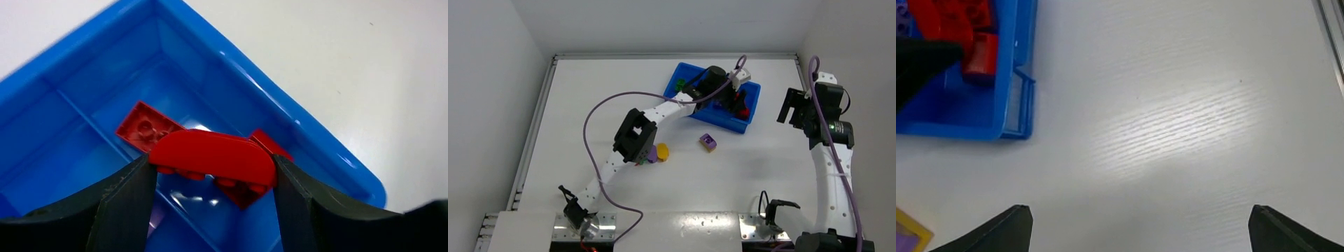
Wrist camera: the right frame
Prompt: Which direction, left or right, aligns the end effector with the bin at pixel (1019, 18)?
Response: I'd say left.

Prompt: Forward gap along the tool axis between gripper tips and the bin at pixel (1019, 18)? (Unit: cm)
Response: That'd be 20.1 cm.

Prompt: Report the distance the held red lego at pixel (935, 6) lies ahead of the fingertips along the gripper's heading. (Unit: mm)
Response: Approximately 195 mm.

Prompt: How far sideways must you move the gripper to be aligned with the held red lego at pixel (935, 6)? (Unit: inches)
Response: For the held red lego at pixel (935, 6): 5.9 in left.

